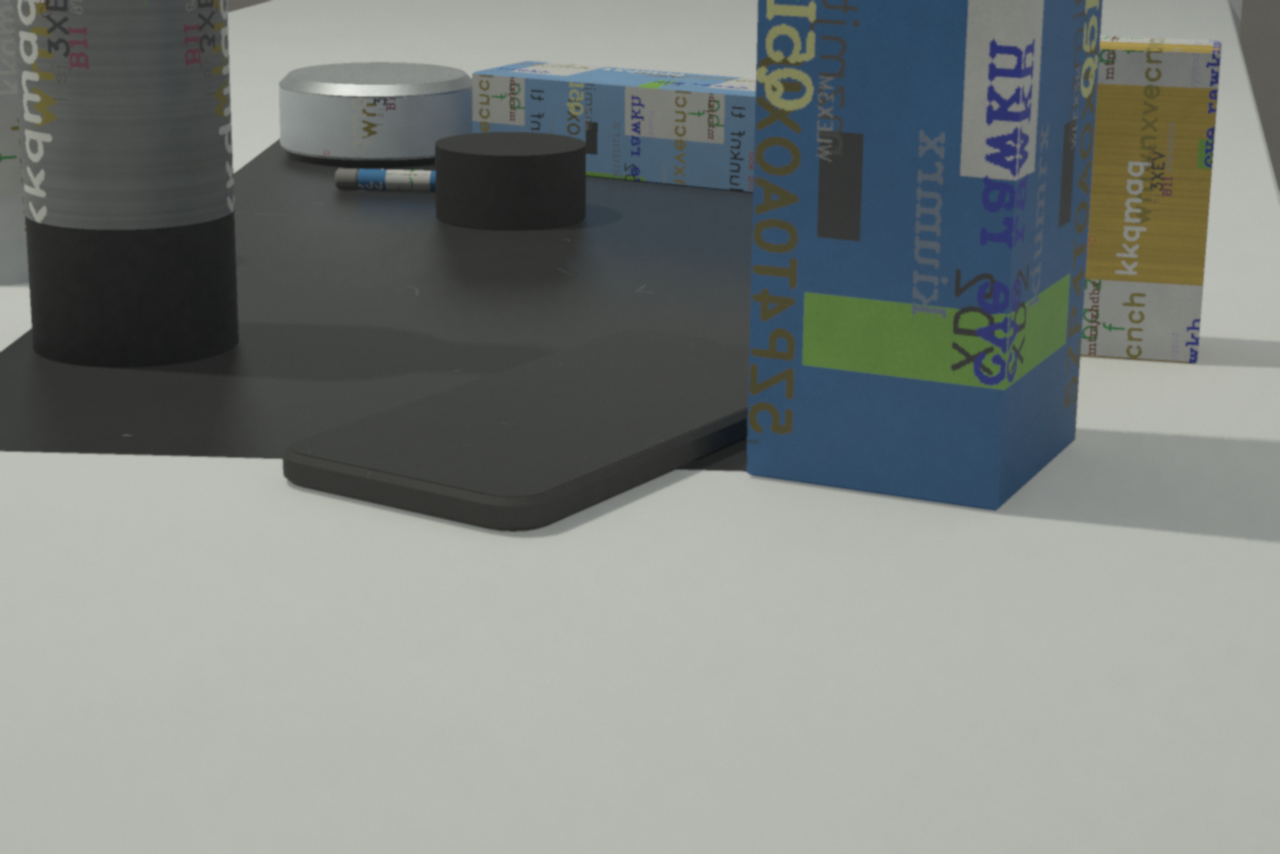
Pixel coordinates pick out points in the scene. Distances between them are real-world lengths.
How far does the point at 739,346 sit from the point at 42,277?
0.200 m

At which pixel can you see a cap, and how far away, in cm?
(510, 180), 87.9 cm

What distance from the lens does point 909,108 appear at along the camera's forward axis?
0.547m

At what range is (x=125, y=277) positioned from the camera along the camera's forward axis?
2.216 ft

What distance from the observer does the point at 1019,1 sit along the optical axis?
20.85 inches

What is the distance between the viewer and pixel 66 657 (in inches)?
18.37

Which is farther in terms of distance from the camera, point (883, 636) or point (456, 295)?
point (456, 295)

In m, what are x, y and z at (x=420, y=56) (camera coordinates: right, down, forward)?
(-0.127, -0.214, 1.387)

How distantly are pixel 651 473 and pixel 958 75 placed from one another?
0.120 m

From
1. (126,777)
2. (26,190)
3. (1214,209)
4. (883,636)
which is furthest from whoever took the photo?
(1214,209)

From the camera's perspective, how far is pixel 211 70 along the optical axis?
0.677 m

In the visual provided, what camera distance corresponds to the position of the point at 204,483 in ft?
1.896

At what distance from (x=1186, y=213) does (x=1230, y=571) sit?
0.193m

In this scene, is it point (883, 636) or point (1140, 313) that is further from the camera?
point (1140, 313)

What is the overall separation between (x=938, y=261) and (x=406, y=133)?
49.3 centimetres

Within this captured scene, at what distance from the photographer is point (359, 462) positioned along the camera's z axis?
1.857 feet

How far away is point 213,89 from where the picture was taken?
67.9 cm

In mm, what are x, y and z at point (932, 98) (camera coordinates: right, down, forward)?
(66, -75, 544)
